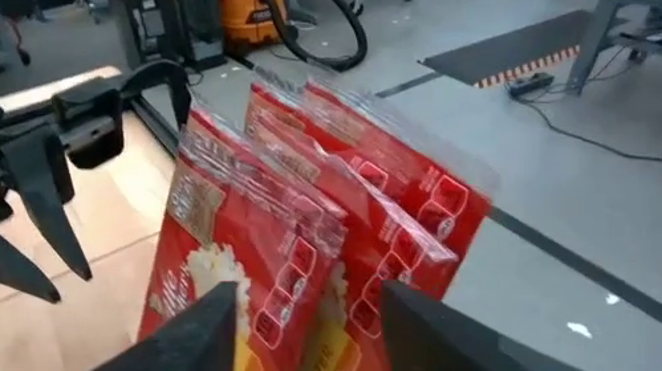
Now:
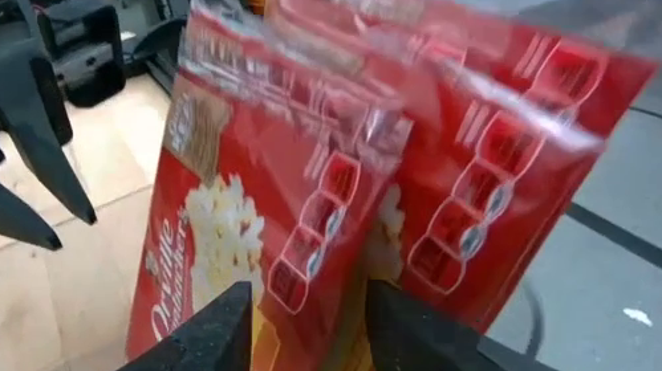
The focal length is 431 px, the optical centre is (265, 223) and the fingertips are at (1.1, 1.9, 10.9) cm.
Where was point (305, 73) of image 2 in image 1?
[279, 179]
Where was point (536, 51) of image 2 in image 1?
[432, 176]
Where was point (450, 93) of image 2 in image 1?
[375, 206]
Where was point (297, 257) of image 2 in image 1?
[274, 309]
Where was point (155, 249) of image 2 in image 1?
[160, 292]
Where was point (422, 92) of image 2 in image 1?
[359, 201]
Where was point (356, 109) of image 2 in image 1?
[313, 211]
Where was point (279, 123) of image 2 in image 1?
[260, 211]
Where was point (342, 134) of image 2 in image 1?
[304, 226]
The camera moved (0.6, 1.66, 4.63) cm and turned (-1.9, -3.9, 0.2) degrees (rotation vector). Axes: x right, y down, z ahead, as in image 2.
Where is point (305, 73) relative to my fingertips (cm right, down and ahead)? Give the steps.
Same point in image 1: (279, 179)
Lens distortion: small
With the camera's turn undone = (279, 179) rotated by (1.9, 3.9, -0.2) degrees = (308, 164)
Disparity in y = 164 - 73 = 91 px
Pixels from centre = 164 - 223 = -59 px
Depth = (focal length × move down - pixels from centre × move ahead) / disparity = (431 × 1.66 - (-59) × 4.63) / 91 = (715.46 - (-273.17)) / 91 = 988.63 / 91 = 10.9 cm
Right of the camera = (x - centre x) × depth / focal length = (305 - 265) × 10.9 / 431 = 1.0 cm
Down from the camera = (y - centre y) × depth / focal length = (73 - 223) × 10.9 / 431 = -3.8 cm
From the fingertips = (right, down, depth) - fingertips = (1.0, -3.8, 10.9) - (1.1, 1.9, 10.9) = (-0.1, -5.7, 0.0) cm
Between the fingers? no
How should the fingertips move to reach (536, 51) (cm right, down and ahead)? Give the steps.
Same point in image 1: (432, 176)
Lens distortion: small
With the camera's turn undone = (432, 176) rotated by (1.9, 3.9, -0.2) degrees = (467, 159)
Disparity in y = 159 - 51 = 108 px
Pixels from centre = 159 - 223 = -64 px
Depth = (focal length × move down - pixels from centre × move ahead) / disparity = (431 × 1.66 - (-64) × 4.63) / 108 = (715.46 - (-296.32)) / 108 = 1011.78 / 108 = 9.4 cm
Right of the camera = (x - centre x) × depth / focal length = (536 - 265) × 9.4 / 431 = 5.9 cm
Down from the camera = (y - centre y) × depth / focal length = (51 - 223) × 9.4 / 431 = -3.8 cm
From the fingertips = (right, down, depth) - fingertips = (5.9, -3.8, 9.4) - (1.1, 1.9, 10.9) = (4.8, -5.7, -1.5) cm
Between the fingers? no
